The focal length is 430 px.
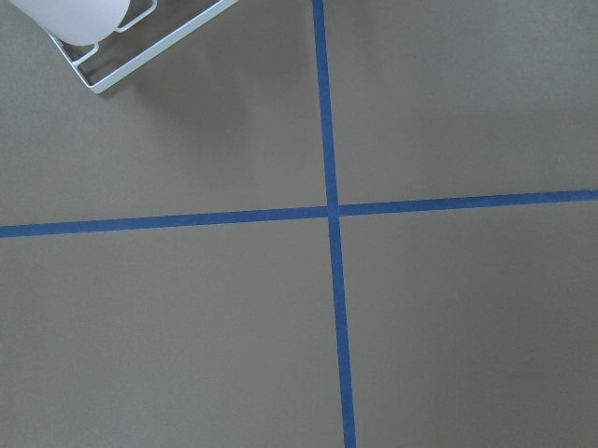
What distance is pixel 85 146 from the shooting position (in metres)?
0.390

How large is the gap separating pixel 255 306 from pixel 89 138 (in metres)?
0.213

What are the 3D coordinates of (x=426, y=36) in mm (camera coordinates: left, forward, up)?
(-118, 402, 176)

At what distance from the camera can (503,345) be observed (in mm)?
380

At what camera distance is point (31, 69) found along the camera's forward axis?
0.396m

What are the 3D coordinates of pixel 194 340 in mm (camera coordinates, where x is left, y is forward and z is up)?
(91, 378, -99)

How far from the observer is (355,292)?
0.382 metres

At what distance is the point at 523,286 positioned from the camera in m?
0.384

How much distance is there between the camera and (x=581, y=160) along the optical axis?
1.291 feet

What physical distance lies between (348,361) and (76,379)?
0.776 ft

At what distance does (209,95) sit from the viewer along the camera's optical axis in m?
0.395

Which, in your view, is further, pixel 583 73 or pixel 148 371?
pixel 583 73

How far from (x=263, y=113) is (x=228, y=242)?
0.397 feet

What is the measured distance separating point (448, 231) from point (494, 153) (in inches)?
3.31

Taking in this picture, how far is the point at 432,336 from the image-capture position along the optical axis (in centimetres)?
38.0

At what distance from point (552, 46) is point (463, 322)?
0.269 m

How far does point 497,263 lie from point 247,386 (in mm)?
245

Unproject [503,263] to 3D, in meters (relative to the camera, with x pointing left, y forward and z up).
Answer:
(-0.181, 0.385, -0.033)

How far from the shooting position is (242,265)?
38.3 centimetres

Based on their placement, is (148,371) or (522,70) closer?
(148,371)
